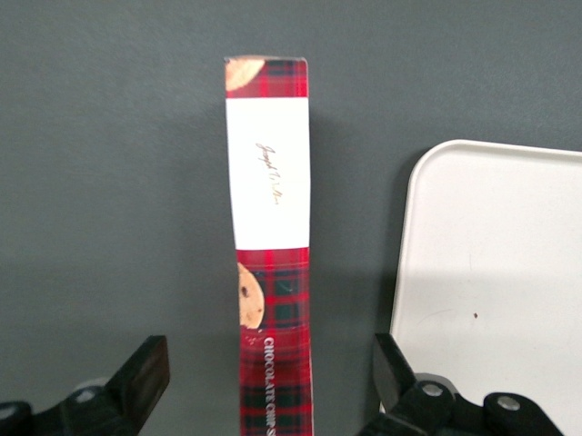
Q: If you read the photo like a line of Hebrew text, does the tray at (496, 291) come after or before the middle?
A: before
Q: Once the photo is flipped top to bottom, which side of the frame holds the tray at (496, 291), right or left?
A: right
